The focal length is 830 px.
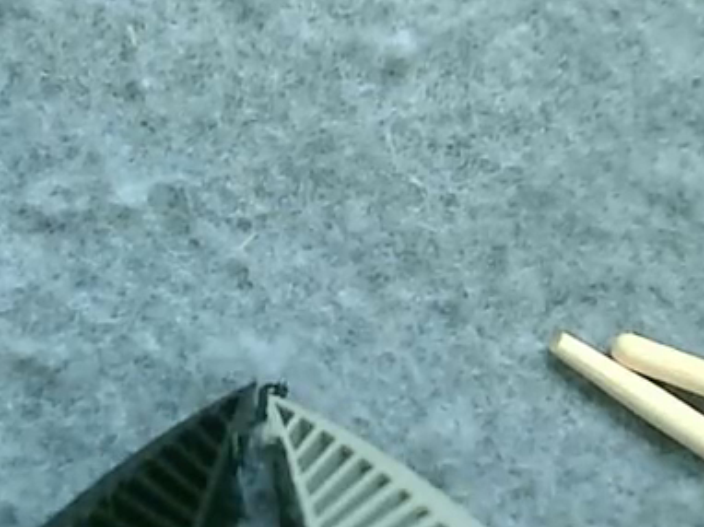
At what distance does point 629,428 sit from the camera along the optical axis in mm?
138

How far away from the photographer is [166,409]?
133 mm

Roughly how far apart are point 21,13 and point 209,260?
0.052 metres

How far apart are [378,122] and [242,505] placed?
0.065 m

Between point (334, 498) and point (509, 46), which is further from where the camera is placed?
point (509, 46)

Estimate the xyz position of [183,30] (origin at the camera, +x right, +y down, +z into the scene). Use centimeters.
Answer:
(-2.8, -3.9, 13.9)

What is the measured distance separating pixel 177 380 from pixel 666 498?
0.267 ft

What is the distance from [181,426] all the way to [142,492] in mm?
15

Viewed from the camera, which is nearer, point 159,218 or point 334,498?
point 334,498

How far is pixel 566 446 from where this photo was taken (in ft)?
0.449

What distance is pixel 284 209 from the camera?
0.451ft

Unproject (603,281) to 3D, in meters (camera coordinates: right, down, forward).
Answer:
(0.042, 0.003, 0.140)

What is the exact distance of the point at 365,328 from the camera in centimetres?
13.6

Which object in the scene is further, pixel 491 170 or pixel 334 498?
pixel 491 170

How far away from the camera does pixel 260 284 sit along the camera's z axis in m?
0.136

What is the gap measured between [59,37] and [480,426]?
0.095 m

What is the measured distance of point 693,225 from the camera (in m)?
0.142

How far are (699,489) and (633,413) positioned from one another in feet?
0.052

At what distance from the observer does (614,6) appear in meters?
0.144

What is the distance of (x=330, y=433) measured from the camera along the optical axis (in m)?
0.115

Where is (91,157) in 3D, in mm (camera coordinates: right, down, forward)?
(-43, -18, 136)
